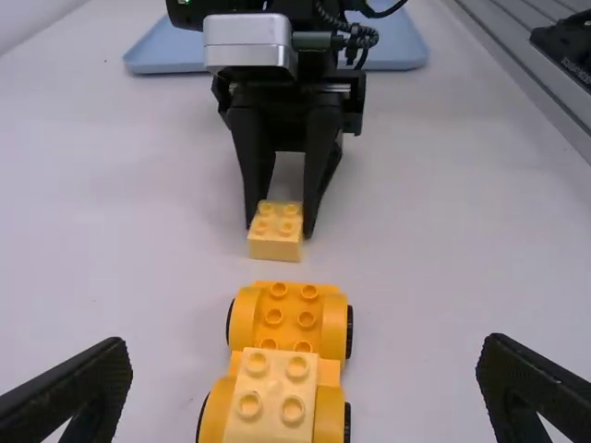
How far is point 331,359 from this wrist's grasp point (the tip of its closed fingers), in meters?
0.077

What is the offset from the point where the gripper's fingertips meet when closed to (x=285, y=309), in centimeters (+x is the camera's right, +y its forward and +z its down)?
(-0.9, 8.8, 0.8)

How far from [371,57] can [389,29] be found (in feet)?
0.375

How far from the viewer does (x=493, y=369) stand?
0.288 feet

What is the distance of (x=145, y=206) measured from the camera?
273mm

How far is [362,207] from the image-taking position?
26.6 centimetres

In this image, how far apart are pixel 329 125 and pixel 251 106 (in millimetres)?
51

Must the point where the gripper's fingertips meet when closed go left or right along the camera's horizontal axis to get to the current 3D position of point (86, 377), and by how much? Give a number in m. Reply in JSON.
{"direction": "left", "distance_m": 0.047}

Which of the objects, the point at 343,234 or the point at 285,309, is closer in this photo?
the point at 285,309

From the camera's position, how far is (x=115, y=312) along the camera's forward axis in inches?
8.21

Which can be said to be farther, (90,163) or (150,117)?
(150,117)

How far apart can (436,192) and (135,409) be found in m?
0.239

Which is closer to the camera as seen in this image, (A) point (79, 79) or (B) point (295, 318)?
(B) point (295, 318)

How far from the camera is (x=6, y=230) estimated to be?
25.9 centimetres

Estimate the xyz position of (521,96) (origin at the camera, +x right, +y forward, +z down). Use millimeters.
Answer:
(231, 379, -136)

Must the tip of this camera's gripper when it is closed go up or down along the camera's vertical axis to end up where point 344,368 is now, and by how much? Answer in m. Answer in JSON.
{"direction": "down", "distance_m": 0.039}

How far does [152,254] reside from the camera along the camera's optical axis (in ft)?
0.785

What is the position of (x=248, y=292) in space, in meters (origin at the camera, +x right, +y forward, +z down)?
(-0.027, 0.181, 0.034)

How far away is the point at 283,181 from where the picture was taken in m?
0.289

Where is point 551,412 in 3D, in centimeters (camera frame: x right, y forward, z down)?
(4.7, 6.8, 3.6)

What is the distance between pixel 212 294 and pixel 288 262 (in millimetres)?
51

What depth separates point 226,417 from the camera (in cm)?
13.5

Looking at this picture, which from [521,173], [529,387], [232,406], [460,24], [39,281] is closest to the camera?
[529,387]

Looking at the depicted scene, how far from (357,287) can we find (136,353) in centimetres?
12.8

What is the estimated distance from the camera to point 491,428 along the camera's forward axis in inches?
6.38

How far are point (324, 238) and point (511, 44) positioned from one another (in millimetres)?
377

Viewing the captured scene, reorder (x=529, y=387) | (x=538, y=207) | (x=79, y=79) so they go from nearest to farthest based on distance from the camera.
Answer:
1. (x=529, y=387)
2. (x=538, y=207)
3. (x=79, y=79)
